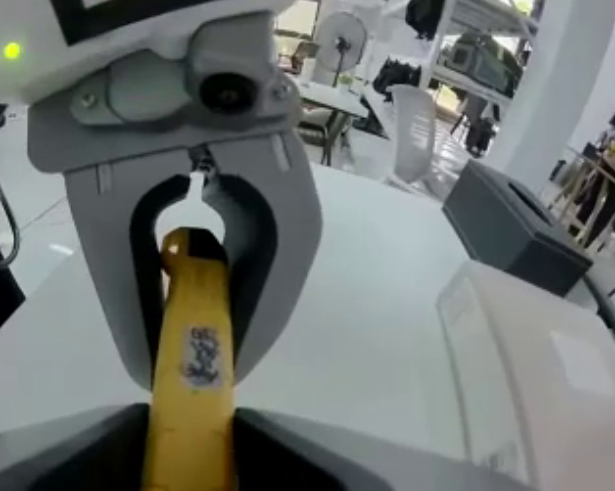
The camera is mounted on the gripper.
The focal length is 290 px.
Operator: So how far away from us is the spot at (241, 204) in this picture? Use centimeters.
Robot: Roughly 13.1 cm.
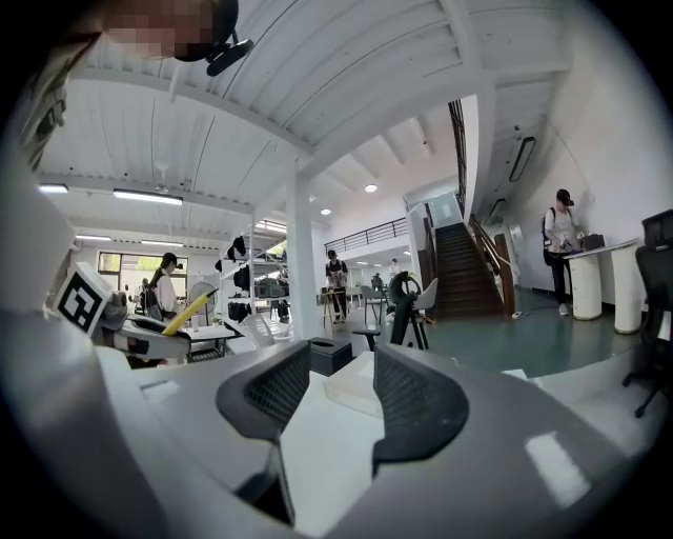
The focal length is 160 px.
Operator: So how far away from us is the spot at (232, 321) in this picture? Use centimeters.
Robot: Roughly 212.5 cm.
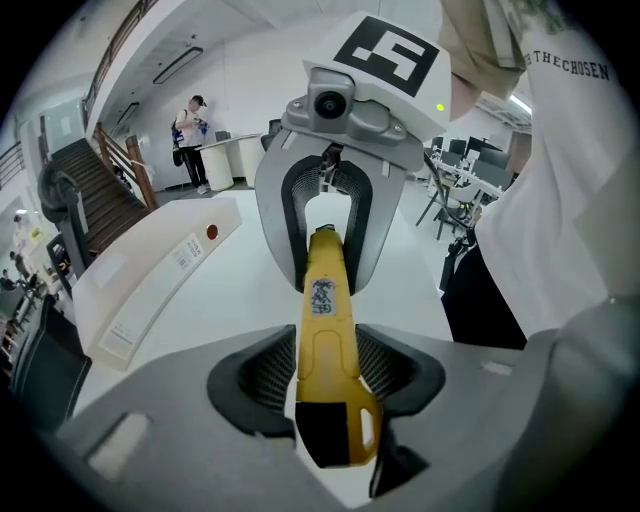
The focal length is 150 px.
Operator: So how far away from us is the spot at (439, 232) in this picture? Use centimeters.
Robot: Roughly 142.5 cm.
